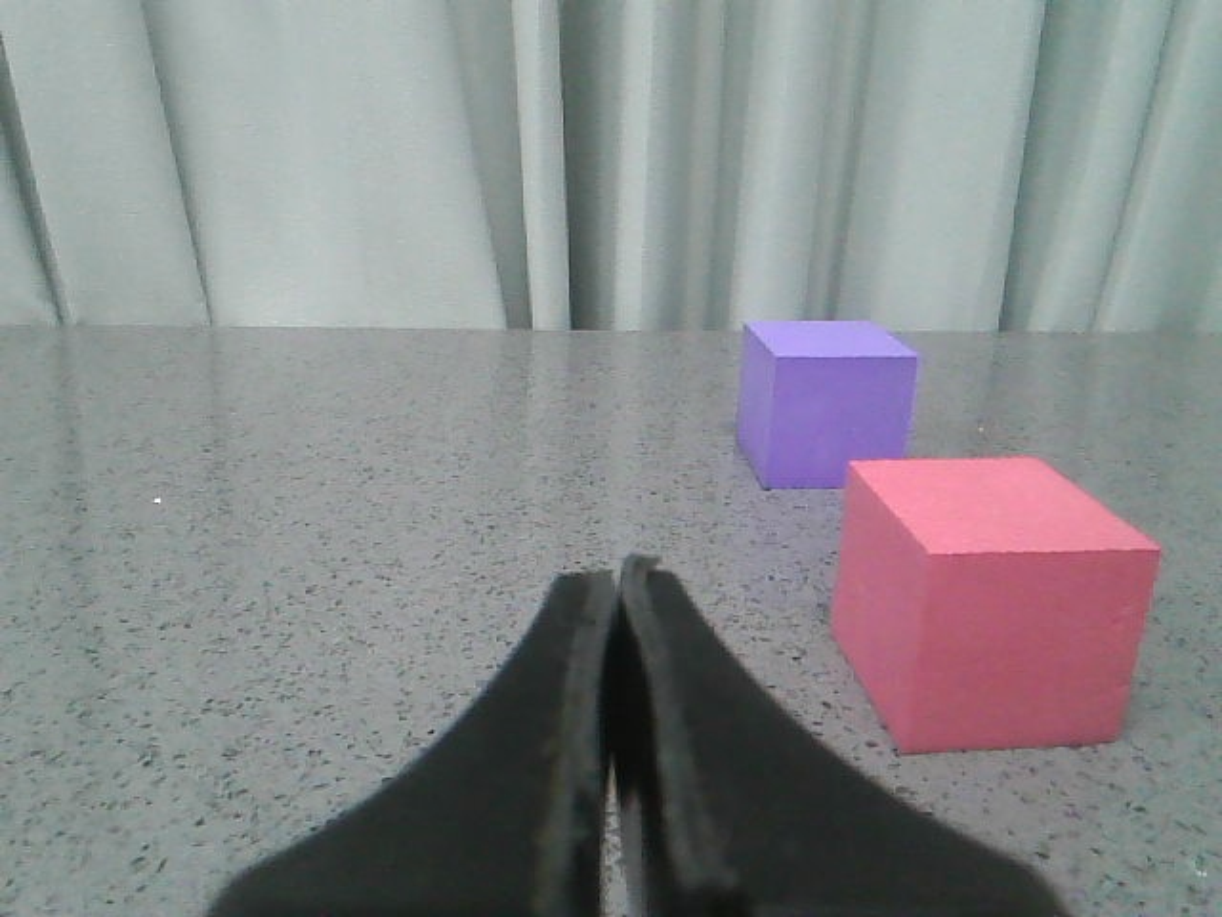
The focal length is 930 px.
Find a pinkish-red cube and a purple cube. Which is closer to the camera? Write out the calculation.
Pinkish-red cube: pixel (993, 595), depth ≈ 23.3 cm
Purple cube: pixel (823, 400), depth ≈ 39.1 cm
Depths: 23.3 < 39.1
Answer: pinkish-red cube
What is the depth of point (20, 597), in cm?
31.1
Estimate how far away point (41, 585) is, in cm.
31.8
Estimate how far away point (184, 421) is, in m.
0.47
